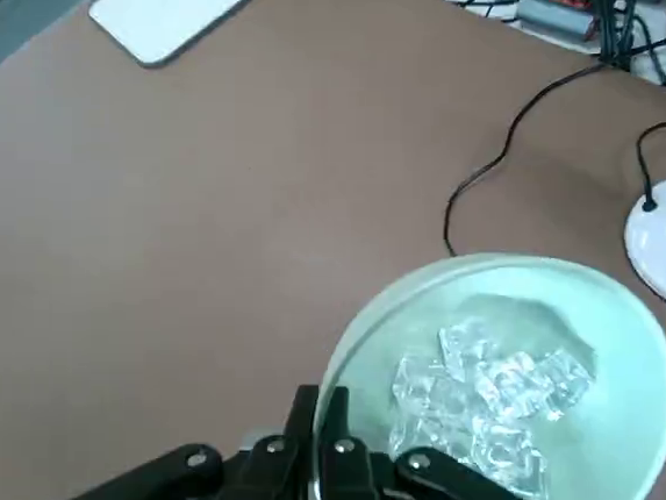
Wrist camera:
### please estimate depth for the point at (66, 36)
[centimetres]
88.2 cm

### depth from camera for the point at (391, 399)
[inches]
7.4 in

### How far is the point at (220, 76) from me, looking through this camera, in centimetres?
68.2 cm

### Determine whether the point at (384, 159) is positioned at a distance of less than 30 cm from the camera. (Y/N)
N

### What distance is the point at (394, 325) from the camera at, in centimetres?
18.6 cm

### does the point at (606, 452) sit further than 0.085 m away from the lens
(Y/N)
Y

